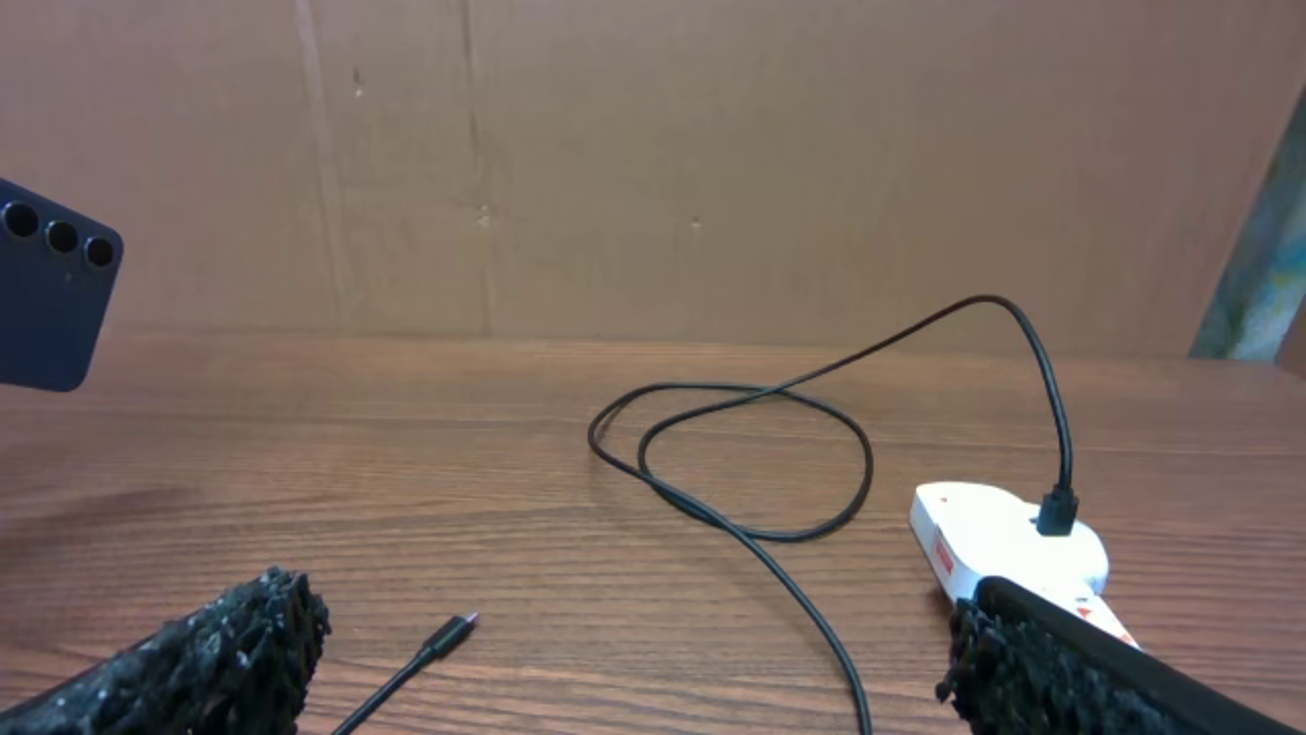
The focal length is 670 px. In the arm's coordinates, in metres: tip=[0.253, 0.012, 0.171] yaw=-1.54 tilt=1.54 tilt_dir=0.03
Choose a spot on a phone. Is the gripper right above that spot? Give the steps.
Phone: at (62, 252)
Spot straight below the gripper: below the image
Error right in the image ≈ -0.247 m
Error up in the image ≈ 0.196 m
Image right, in the arm's axes = (cos(yaw), sin(yaw)) = (cos(-1.54), sin(-1.54)) = (0.031, -1.000)
Image up, in the arm's axes = (-sin(yaw), cos(yaw)) = (1.000, 0.031)
Move = error right · image right + error up · image up = -0.247 · (0.031, -1.000) + 0.196 · (1.000, 0.031) = (0.188, 0.253) m
Target = tip + move = (0.253, 0.012) + (0.188, 0.253) = (0.441, 0.265) m
Length of the move = √(0.188² + 0.253²) = 0.315 m
Lined up (within 0.02 m)? 0.315 ≥ 0.02, so no
